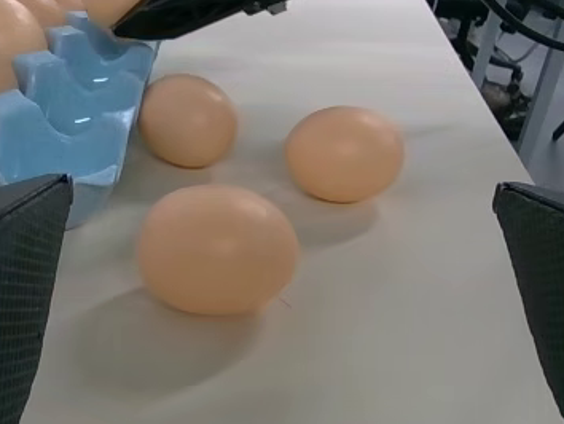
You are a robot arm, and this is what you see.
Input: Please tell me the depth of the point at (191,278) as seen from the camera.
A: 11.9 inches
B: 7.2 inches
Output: B: 7.2 inches
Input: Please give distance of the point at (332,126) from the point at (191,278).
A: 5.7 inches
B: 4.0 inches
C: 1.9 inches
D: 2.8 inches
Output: B: 4.0 inches
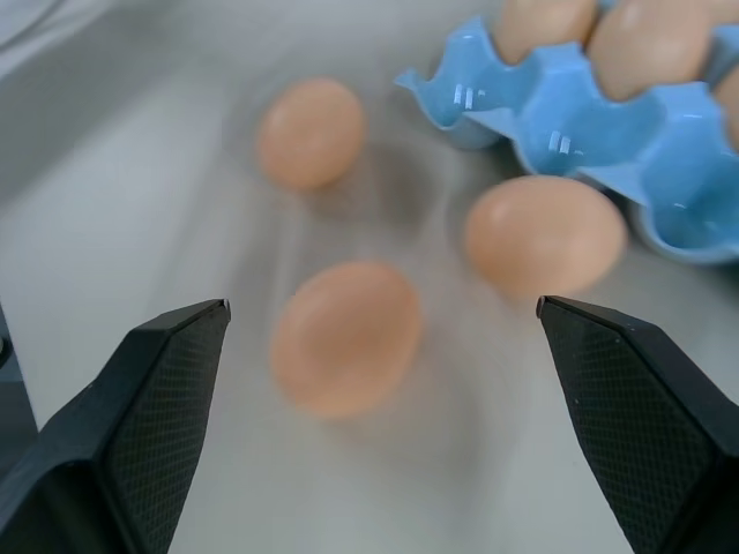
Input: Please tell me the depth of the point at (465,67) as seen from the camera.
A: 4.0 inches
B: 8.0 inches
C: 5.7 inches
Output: B: 8.0 inches
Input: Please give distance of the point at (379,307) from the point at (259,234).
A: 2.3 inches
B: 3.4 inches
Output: B: 3.4 inches
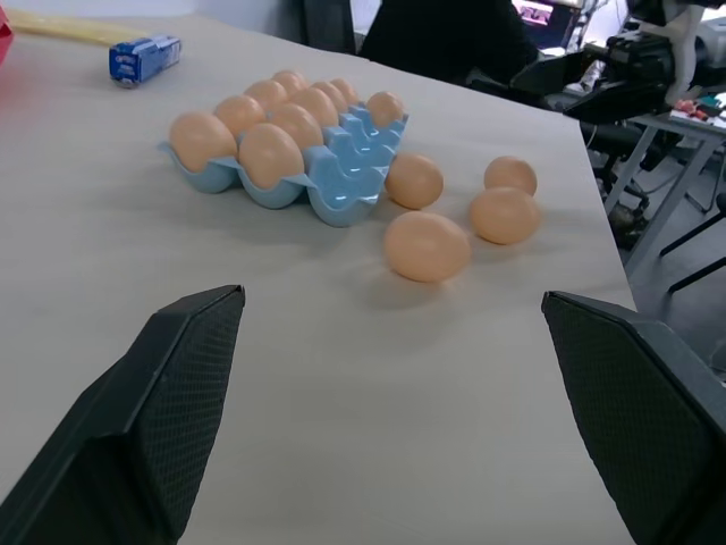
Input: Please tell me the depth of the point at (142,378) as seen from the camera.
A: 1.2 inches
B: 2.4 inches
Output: B: 2.4 inches
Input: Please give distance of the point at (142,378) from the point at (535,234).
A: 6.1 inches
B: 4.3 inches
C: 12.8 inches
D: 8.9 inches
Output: C: 12.8 inches
